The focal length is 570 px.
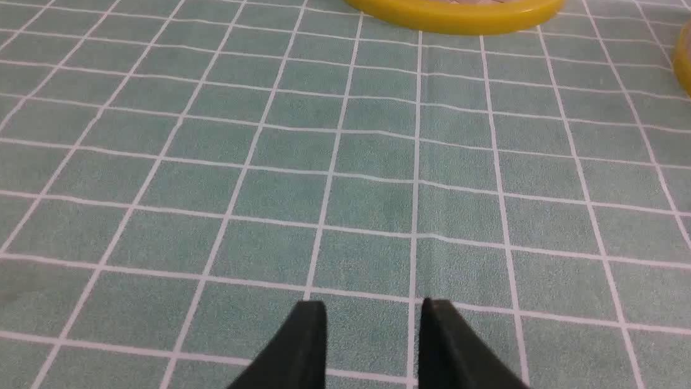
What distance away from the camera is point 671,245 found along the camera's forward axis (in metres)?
0.294

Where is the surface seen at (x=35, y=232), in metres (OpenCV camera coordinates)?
(-0.150, 0.018, 0.277)

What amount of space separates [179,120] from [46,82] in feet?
0.315

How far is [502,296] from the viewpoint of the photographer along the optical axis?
0.265 m

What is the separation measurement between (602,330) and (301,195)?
160mm

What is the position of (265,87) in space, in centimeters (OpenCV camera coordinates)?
(-5.3, -7.1, 37.7)

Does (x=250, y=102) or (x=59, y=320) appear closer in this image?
(x=59, y=320)

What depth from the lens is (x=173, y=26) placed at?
426mm

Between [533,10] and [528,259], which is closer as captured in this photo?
[528,259]

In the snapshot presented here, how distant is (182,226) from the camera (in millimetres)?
285

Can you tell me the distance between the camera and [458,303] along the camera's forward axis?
0.260 metres

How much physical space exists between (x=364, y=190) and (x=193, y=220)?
9.1 cm

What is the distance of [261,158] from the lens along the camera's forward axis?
0.326 m

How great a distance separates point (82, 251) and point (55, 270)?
15mm

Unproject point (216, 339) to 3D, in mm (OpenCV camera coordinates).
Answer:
(-54, 61, 241)

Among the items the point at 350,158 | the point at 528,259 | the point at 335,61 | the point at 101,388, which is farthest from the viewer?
the point at 335,61

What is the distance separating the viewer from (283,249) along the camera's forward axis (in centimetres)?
27.9

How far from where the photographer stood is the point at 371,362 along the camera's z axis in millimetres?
237

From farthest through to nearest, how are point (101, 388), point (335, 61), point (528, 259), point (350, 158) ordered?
point (335, 61) > point (350, 158) > point (528, 259) > point (101, 388)

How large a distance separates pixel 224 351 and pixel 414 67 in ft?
0.819

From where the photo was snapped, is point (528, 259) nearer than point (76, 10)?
Yes

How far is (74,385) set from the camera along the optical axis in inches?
8.80
